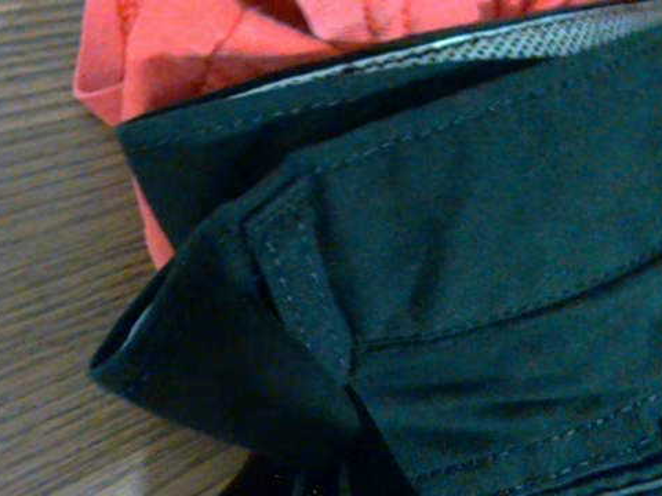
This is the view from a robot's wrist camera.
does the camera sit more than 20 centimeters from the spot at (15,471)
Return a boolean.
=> False
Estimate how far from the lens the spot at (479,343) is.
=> Around 9.8 centimeters.
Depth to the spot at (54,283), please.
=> Around 9.8 centimeters.
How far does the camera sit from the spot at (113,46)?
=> Around 9.6 centimeters.
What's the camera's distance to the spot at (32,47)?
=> Around 10.1 centimeters.
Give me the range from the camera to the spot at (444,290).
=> Around 9.3 centimeters.
